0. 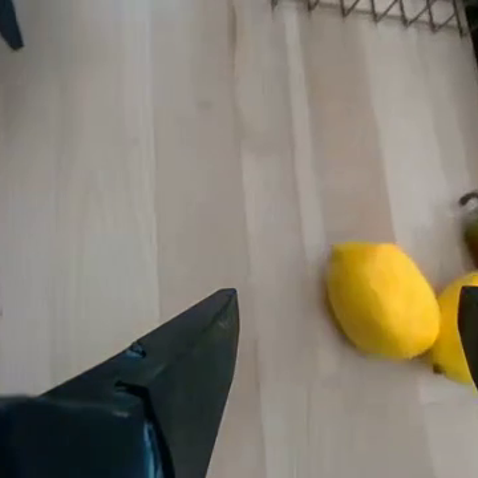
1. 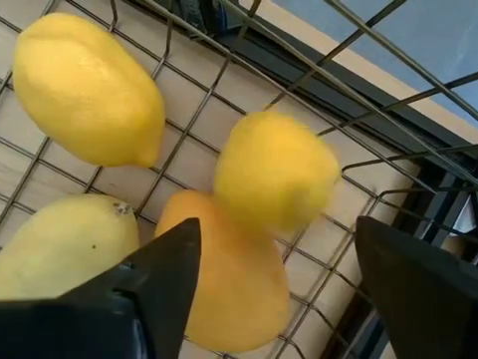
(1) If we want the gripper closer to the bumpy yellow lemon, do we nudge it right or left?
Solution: left
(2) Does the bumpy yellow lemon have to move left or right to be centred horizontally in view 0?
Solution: left
